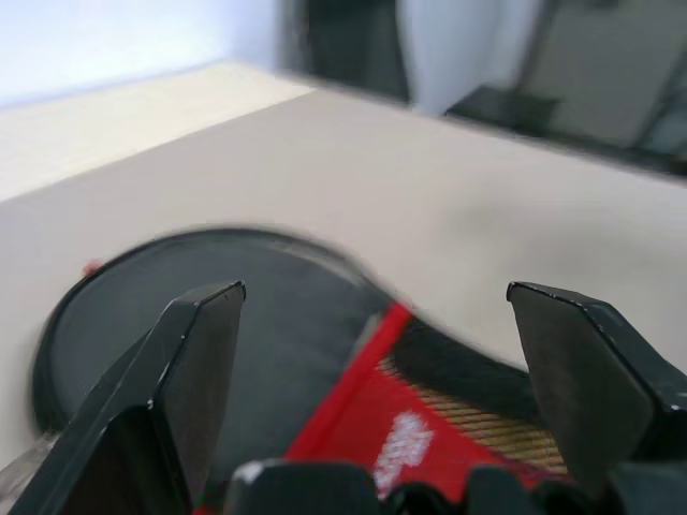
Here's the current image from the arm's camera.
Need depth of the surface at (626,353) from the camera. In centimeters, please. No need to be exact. I'd say 7 cm.
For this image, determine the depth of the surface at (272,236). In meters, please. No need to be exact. 0.34 m, roughly.
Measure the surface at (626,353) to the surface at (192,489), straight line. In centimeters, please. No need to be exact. Roughly 7 cm in a straight line.
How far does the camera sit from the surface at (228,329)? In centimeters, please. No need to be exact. It's about 9 cm away.
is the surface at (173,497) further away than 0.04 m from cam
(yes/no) yes
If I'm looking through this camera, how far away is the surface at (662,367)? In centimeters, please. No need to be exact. The camera is 6 cm from the surface at (662,367).
